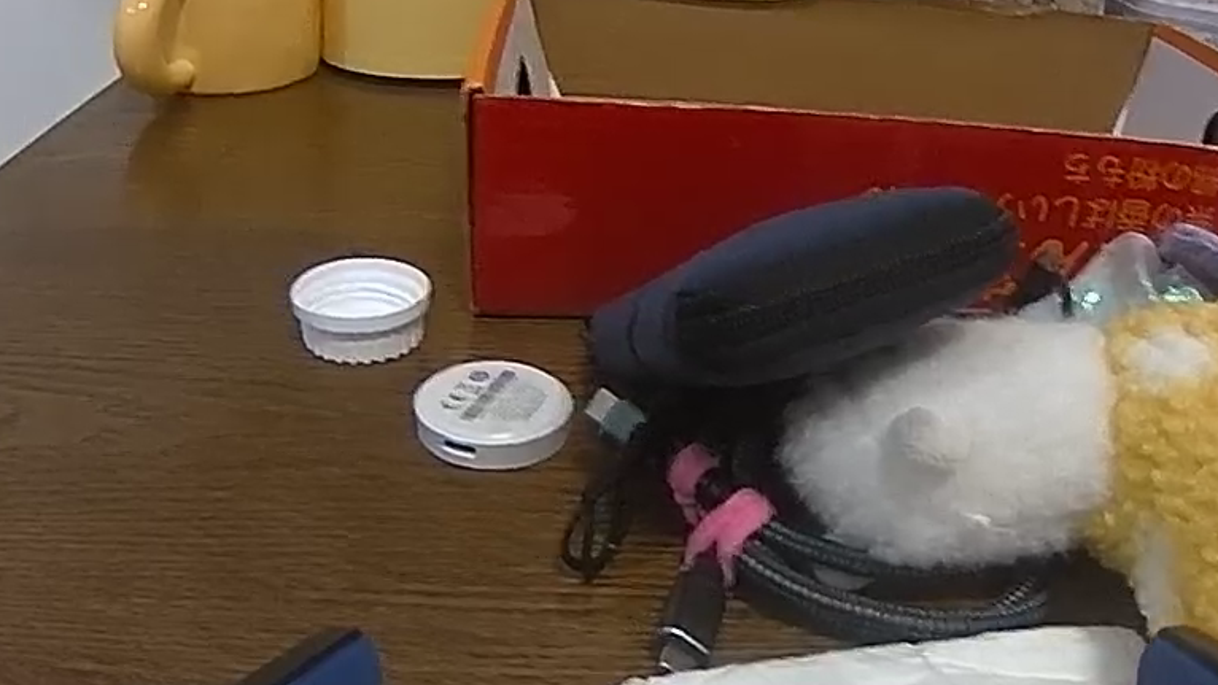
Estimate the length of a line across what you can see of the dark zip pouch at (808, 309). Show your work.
Real size ≈ 3.1 cm
Edges: (778, 217), (828, 368)
Size in the image = √((828 - 778)² + (368 - 217)²) = 159 px
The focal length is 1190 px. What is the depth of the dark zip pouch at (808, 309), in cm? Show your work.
Depth = focal length · real size / size in the image = 1190 · 3.1 / 159 = 23.2 cm
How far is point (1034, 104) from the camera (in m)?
0.589
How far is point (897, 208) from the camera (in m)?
0.231
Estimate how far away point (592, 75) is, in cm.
55.3
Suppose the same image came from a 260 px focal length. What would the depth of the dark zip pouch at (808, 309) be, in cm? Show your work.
Depth = focal length · real size / size in the image = 260 · 3.1 / 159 = 5.1 cm
